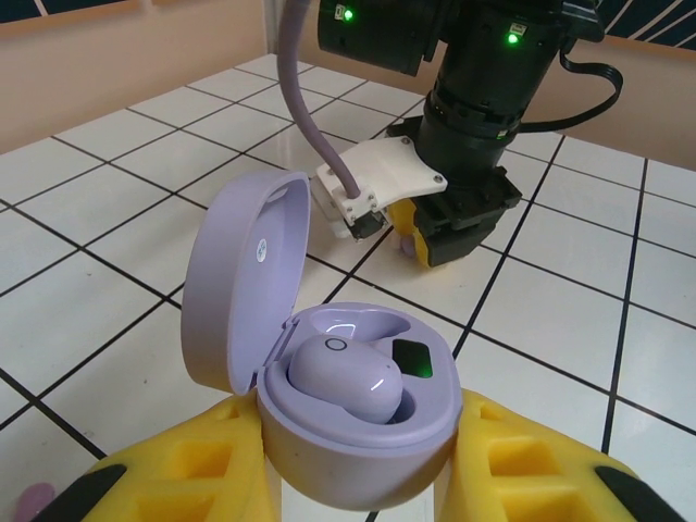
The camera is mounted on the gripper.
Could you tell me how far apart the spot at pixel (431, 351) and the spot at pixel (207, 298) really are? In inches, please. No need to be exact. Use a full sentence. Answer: A string stretched from the spot at pixel (431, 351) to the spot at pixel (207, 298) would measure 2 inches.
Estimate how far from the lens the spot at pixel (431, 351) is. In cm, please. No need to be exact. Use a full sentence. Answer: The distance between the lens and the spot at pixel (431, 351) is 9 centimeters.
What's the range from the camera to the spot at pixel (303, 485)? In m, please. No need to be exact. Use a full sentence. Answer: Seen from the camera, the spot at pixel (303, 485) lies at a depth of 0.08 meters.
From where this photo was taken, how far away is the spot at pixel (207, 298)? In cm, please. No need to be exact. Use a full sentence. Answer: The spot at pixel (207, 298) lies at roughly 8 centimeters from the camera.
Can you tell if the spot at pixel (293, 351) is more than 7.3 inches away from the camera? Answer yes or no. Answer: No
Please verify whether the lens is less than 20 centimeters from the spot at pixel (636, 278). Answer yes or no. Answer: No
